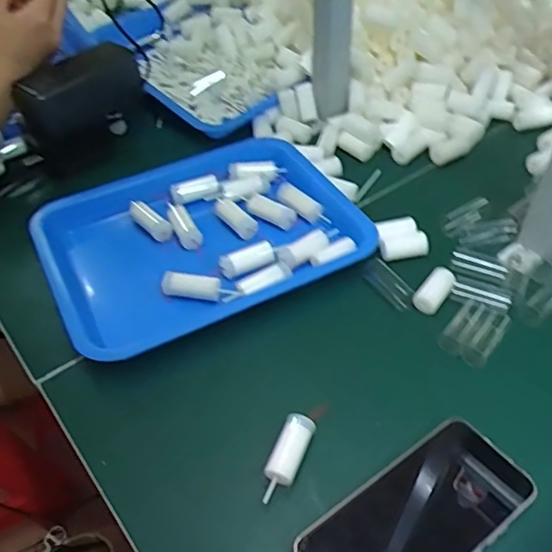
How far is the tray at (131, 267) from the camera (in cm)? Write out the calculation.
Endpoints: (67, 333), (370, 219)
Physical span ≈ 31.1 cm
Apparent span = √((370 - 67)² + (333 - 219)²) = 324 px
Focal length ≈ 540 px
Distance = focal length × physical span / apparent span = 540 × 31.1 / 324 = 51.8 cm
